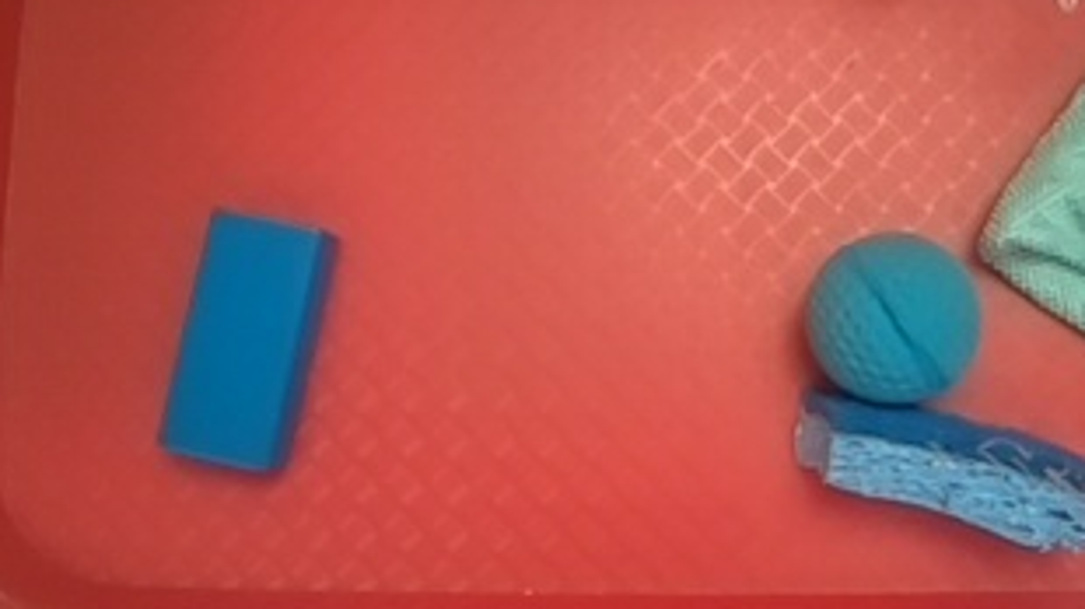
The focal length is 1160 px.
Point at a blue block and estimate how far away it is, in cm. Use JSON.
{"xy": [253, 341], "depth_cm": 28.4}
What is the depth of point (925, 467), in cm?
27.4
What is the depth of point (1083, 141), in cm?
28.9
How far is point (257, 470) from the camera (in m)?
0.283
